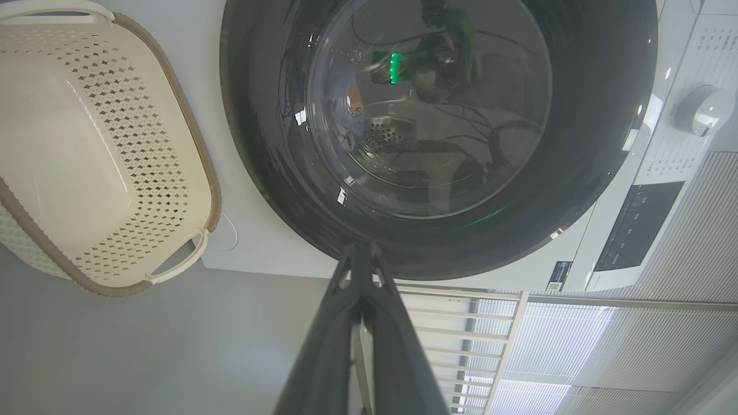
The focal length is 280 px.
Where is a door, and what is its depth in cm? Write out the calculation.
Position in the image: (582, 189)
Endpoints: (233, 140), (624, 140)
Span in the image = 624 - 233 = 391 px
Actual span ≈ 45.7 cm
Distance from the camera = focal length × actual span / span in the image = 280 × 45.7 / 391 = 32.7 cm
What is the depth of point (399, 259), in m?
0.417
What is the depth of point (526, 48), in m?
0.302
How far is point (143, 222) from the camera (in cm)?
42.1
